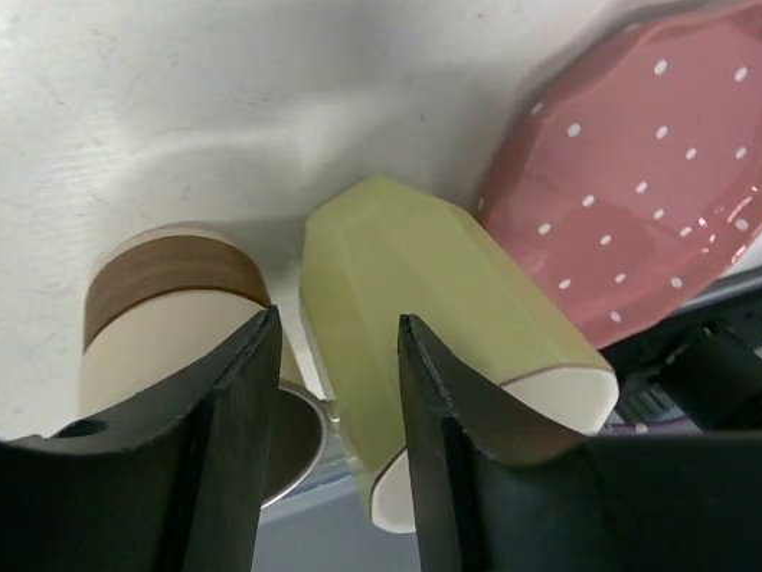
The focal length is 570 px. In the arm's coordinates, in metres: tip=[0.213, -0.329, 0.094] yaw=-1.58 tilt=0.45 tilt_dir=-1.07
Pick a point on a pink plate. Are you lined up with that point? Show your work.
Pink plate: pixel (637, 180)
Spot straight below the gripper: (259, 173)
Offset right in the image ≈ 0.182 m
Offset up in the image ≈ -0.034 m
Image right, in the arm's axes = (cos(yaw), sin(yaw)) = (cos(-1.58), sin(-1.58)) = (-0.009, -1.000)
Image up, in the arm's axes = (-sin(yaw), cos(yaw)) = (1.000, -0.009)
Move = offset right * image right + offset up * image up = 0.182 * (-0.009, -1.000) + (-0.034) * (1.000, -0.009) = (-0.036, -0.182) m
Goal = tip + move = (0.213, -0.329) + (-0.036, -0.182) = (0.177, -0.511) m
Distance to move = sqrt((-0.036)^2 + (-0.182)^2) = 0.186 m
Lined up (within 0.02 m)? 0.186 >= 0.02, so no
